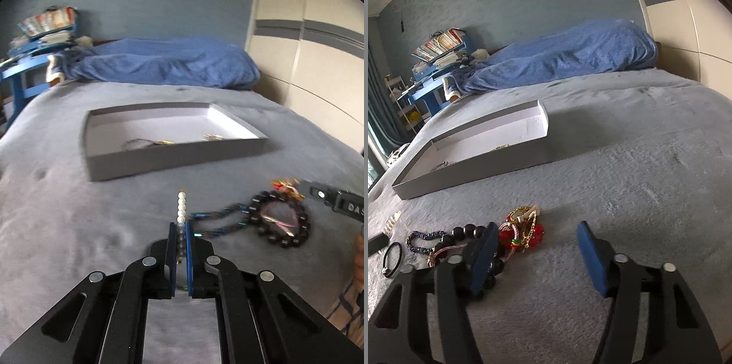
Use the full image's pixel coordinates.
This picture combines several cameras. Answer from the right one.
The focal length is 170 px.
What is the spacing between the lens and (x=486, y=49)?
1291 millimetres

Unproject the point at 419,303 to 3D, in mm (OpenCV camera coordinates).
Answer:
(-53, 51, 42)

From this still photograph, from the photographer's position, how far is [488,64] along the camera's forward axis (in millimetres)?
1046

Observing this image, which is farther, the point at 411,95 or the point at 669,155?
the point at 411,95

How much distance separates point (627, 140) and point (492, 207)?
0.194m

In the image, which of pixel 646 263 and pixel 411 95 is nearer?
pixel 646 263

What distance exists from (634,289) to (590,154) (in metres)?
0.179

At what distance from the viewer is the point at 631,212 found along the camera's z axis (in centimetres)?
13.5

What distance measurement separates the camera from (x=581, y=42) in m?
0.790

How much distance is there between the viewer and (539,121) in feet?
1.078

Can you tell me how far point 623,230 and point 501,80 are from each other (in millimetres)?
1082

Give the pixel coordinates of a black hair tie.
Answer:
(392,259)

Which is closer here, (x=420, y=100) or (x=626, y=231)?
(x=626, y=231)

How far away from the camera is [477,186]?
0.213 metres

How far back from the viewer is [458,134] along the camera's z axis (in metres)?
0.358

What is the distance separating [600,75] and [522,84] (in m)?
0.465

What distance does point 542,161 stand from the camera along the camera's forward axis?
21.5cm

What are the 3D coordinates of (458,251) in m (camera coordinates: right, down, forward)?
(-0.088, 0.068, 0.140)
